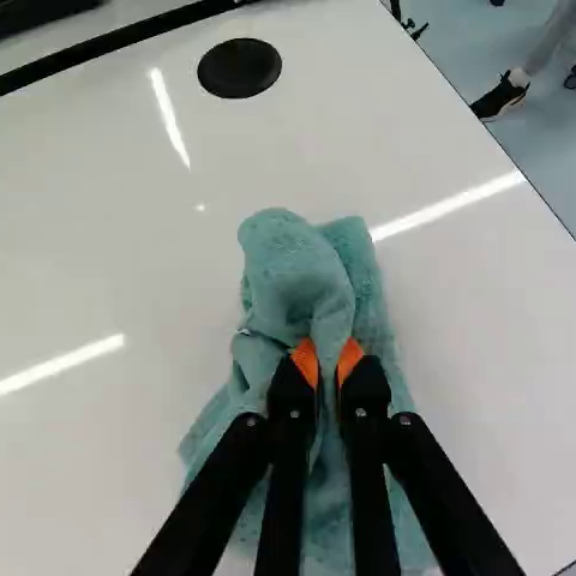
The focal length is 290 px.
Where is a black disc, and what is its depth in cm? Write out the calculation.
Position in the image: (240, 69)
Endpoints: (197, 69), (281, 69)
Apparent span = 281 - 197 = 84 px
Actual span ≈ 9.1 cm
Depth = focal length · actual span / apparent span = 290 · 9.1 / 84 = 31.4 cm
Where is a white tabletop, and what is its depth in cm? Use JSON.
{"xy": [75, 258], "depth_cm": 24.2}
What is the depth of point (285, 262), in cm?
15.9
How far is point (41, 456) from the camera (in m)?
0.20
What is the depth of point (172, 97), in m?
0.29
